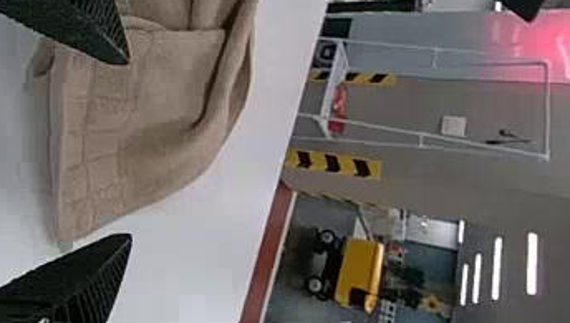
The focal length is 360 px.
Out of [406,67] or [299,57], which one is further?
[406,67]

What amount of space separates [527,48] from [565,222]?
1.052 meters

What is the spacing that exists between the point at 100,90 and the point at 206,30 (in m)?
0.119

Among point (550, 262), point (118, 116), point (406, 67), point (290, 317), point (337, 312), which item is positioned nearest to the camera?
point (118, 116)

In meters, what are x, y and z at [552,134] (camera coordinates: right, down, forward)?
(1.442, -0.145, 1.981)

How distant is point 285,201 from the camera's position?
10.086 ft

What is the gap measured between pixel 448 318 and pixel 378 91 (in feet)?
44.709

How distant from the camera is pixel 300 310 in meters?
4.050

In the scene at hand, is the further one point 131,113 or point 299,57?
point 299,57

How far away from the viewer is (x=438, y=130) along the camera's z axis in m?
2.171

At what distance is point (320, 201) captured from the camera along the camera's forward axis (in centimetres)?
421.2

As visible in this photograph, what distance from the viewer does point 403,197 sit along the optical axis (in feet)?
8.178

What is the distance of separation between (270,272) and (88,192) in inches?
112.56

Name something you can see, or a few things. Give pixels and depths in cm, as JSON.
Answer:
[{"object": "towel", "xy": [163, 108], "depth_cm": 32.9}]

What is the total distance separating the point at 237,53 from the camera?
0.348 m

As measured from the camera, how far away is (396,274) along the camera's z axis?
45.185 feet

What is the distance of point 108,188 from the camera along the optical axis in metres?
0.301

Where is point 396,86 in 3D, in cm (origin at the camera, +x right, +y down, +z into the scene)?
(72.7, -48.9, 235.8)
